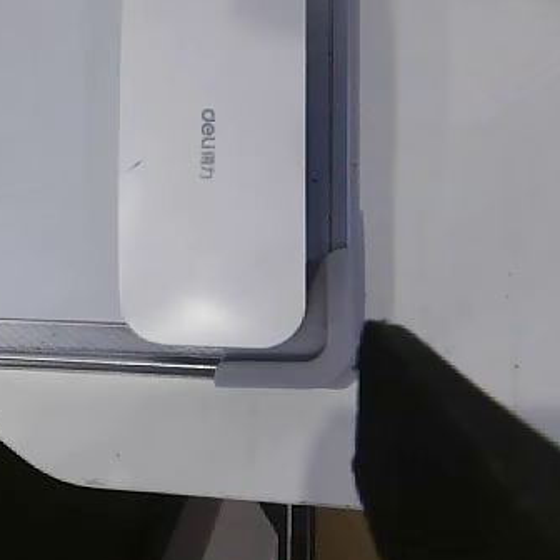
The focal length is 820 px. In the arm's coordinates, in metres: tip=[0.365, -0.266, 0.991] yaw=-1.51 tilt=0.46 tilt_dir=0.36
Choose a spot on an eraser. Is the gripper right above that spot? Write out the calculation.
Eraser: pixel (212, 144)
Where the gripper would land: (215, 289)
Gap right in the image ≈ 0.000 m
Gap up in the image ≈ 0.048 m
Image right, in the arm's axes = (cos(yaw), sin(yaw)) = (cos(-1.51), sin(-1.51)) = (0.061, -0.998)
Image up, in the arm's axes = (-sin(yaw), cos(yaw)) = (0.998, 0.061)
Move = gap right × image right + gap up × image up = 0.000 × (0.061, -0.998) + 0.048 × (0.998, 0.061) = (0.048, 0.003) m
Goal = tip + move = (0.365, -0.266) + (0.048, 0.003) = (0.413, -0.263) m
Length of the move = √(0.048² + 0.003²) = 0.048 m
Lined up (within 0.02 m)? 0.048 ≥ 0.02, so no
